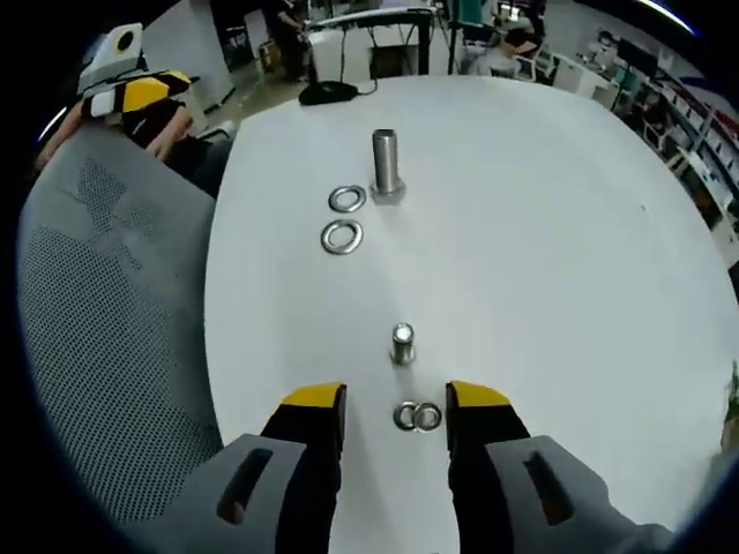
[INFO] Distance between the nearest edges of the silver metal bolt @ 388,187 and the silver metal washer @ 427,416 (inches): 6.5 in
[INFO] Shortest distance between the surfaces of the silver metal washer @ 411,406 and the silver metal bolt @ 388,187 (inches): 6.4 in
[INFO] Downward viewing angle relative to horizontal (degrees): 62°
